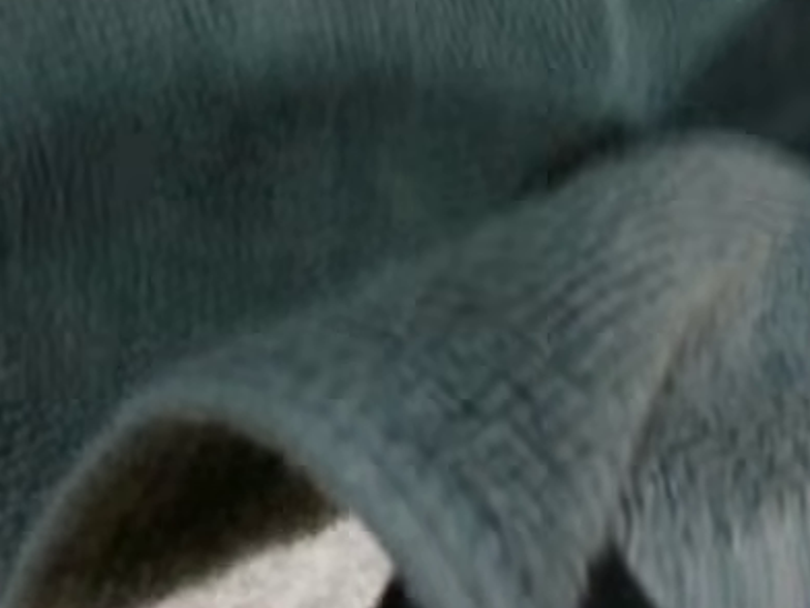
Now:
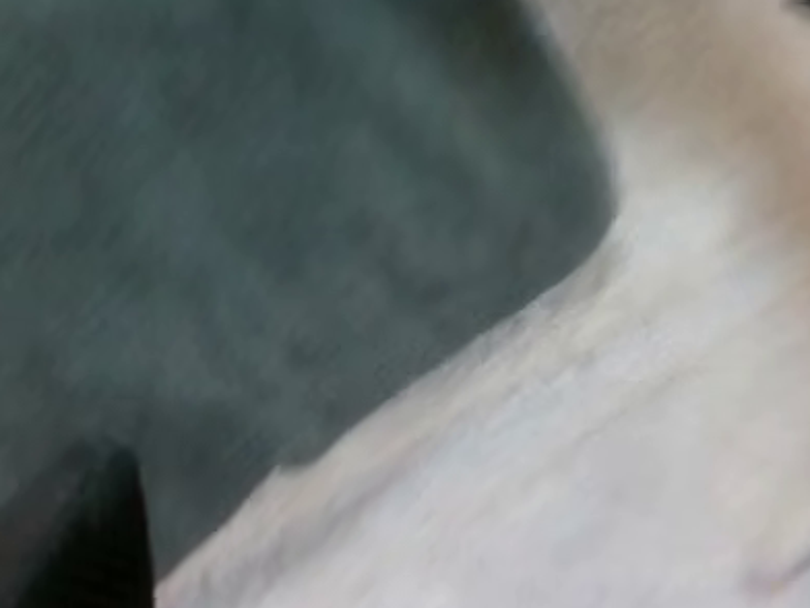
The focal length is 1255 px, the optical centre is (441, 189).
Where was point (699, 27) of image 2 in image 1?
out of view
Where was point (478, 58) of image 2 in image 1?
out of view
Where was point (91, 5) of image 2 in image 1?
out of view
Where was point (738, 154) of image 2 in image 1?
out of view
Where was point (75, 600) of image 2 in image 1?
on the gripper
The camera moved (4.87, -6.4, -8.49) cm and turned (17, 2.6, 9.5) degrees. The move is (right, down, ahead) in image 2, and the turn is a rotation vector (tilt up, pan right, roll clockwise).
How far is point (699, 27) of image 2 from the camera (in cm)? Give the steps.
Same point in image 1: out of view, so can't triangulate
Estimated depth ≈ 49.5 cm
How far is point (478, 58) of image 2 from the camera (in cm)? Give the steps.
Same point in image 1: out of view, so can't triangulate
Estimated depth ≈ 38.8 cm
